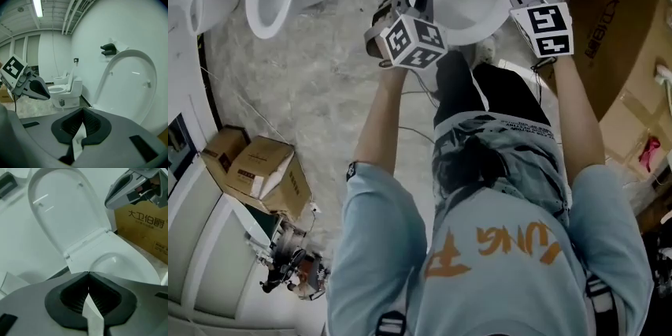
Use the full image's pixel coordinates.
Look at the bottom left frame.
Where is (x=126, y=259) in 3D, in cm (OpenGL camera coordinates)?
(20.2, -4.0, -34.0)

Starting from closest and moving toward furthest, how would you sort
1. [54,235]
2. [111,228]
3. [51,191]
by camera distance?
1. [51,191]
2. [54,235]
3. [111,228]

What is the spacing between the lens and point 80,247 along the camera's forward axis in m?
0.48

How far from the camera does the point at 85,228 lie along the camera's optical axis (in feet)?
1.59

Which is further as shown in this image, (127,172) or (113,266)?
(113,266)

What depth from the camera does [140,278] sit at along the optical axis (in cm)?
28.5

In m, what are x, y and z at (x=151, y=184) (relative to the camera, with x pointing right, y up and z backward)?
(0.113, 0.104, -0.066)

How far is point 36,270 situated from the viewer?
2.512ft

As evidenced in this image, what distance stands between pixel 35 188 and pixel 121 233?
39.41 inches

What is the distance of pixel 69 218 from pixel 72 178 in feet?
0.77

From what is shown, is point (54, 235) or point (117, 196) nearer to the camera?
point (117, 196)

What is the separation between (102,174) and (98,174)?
4.3cm

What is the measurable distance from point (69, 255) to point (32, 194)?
0.41 meters

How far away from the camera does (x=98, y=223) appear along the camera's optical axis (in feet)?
1.59

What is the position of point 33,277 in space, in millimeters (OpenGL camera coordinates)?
(-578, -316, -806)

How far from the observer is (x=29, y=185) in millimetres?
232

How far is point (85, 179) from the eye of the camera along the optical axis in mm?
302

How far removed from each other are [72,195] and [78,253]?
34.4 cm

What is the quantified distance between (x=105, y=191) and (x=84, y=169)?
29.3 cm

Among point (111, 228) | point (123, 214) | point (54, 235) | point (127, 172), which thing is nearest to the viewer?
point (127, 172)

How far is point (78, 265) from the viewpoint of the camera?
415mm

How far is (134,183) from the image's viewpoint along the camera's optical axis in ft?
0.26

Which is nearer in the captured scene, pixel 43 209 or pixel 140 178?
pixel 140 178
